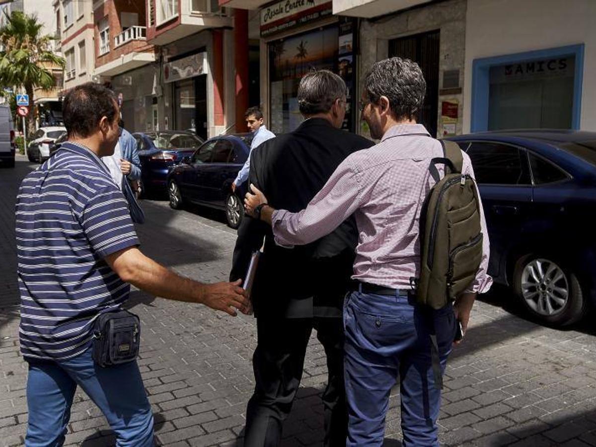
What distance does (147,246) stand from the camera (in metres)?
9.35

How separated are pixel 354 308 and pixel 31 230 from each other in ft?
3.97

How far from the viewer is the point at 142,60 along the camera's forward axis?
27156 millimetres

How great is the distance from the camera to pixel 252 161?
109 inches

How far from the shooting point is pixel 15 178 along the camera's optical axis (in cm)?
2075

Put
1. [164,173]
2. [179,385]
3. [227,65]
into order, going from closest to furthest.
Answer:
[179,385] → [164,173] → [227,65]

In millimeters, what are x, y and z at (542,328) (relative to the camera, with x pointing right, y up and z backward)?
(2110, -908, -5544)

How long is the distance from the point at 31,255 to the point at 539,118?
1053 centimetres

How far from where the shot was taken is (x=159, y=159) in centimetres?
1455

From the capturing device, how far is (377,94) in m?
2.37

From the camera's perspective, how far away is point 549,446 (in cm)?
346

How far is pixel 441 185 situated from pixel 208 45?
20967 millimetres

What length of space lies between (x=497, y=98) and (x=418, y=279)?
1057cm

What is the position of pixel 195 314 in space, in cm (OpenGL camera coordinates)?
(-96, -86, -603)

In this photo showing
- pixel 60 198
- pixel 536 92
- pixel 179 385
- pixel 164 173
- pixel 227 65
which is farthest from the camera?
pixel 227 65

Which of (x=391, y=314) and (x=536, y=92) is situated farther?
(x=536, y=92)

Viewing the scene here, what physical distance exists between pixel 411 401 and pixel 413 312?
1.20 ft

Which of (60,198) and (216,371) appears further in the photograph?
(216,371)

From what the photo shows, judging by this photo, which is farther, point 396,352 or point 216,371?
point 216,371

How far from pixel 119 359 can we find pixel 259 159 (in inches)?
39.7

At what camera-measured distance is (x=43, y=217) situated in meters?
2.24

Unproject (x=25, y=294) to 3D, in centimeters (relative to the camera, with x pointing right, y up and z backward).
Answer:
(-100, -26, -234)

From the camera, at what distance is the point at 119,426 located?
2.36 m
